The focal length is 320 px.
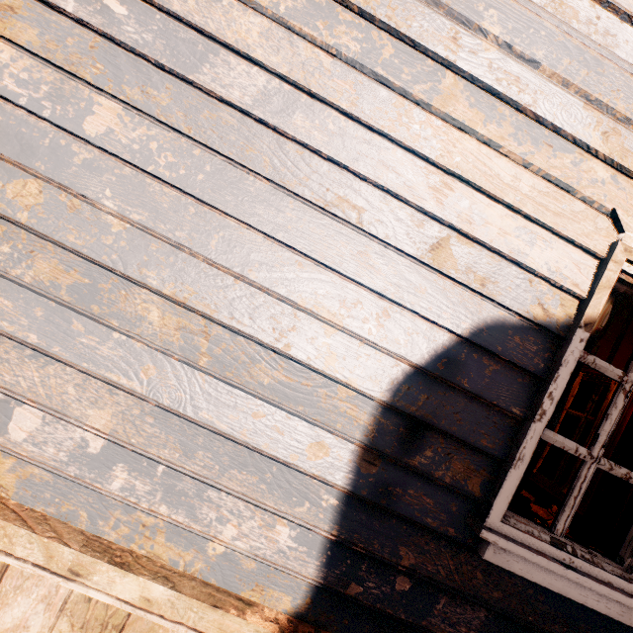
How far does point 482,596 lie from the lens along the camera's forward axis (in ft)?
4.83

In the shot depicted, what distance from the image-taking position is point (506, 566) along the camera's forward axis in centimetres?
143

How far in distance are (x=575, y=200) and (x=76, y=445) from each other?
249 centimetres

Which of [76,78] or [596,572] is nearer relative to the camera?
[76,78]

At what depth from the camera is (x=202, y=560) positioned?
1.37 metres

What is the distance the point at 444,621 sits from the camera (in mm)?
1464

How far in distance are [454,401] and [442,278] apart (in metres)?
0.57

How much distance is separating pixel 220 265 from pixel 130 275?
0.37 meters

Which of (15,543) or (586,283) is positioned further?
(586,283)

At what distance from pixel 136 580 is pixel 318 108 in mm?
2093

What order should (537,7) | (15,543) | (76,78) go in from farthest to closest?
(537,7), (76,78), (15,543)

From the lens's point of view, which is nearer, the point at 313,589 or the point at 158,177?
the point at 158,177

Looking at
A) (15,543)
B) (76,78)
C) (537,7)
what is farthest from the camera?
(537,7)

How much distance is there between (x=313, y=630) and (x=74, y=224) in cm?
202

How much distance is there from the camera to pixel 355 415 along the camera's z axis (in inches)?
55.9

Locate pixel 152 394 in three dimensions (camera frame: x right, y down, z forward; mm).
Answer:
(-692, 328, 1338)

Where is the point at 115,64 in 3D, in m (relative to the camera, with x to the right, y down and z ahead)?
(-0.84, -1.05, 1.32)

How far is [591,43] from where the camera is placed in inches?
59.1

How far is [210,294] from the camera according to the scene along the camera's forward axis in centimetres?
136

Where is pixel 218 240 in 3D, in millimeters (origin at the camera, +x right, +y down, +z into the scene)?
(-422, -325, 1358)

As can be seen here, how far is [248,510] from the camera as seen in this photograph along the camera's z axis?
1.39 metres

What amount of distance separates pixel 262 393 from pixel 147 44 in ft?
5.06

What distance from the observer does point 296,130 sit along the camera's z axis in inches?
54.1
